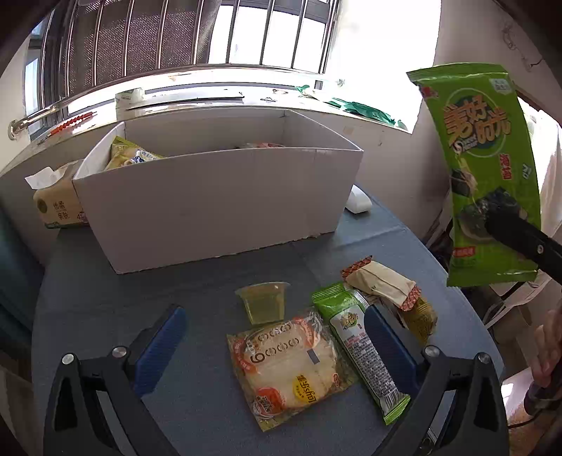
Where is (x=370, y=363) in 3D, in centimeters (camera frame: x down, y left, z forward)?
(10.2, -7.9, 15.0)

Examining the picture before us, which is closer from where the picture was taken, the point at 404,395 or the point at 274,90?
the point at 404,395

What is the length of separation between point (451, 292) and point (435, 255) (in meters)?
1.242

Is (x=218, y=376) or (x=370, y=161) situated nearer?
(x=218, y=376)

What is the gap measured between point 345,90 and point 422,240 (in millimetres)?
992

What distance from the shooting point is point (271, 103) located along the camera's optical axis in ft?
1.277

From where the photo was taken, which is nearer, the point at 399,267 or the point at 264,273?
the point at 264,273

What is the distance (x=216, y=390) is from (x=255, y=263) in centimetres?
13.8

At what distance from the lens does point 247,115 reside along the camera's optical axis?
0.317 m

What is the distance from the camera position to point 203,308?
0.186 meters

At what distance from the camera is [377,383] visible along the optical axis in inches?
5.40

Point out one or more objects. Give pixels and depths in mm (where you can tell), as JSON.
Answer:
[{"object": "blue-grey table", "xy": [116, 294], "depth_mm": 174}, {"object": "tissue pack", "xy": [56, 206]}, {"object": "brown wrapped snack", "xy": [382, 284], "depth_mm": 190}, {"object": "white cardboard box", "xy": [218, 203], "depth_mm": 184}, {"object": "round bread pack", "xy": [288, 361], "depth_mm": 145}, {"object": "jelly cup", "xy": [263, 301], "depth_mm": 175}]

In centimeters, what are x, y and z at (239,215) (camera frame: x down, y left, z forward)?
(-2.7, 3.6, 20.4)

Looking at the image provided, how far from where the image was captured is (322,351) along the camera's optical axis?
15.2 cm

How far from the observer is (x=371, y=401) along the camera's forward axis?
0.136 metres

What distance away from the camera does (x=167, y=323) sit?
8.5 cm

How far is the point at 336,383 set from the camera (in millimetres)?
139

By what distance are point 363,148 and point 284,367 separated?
21.63 inches
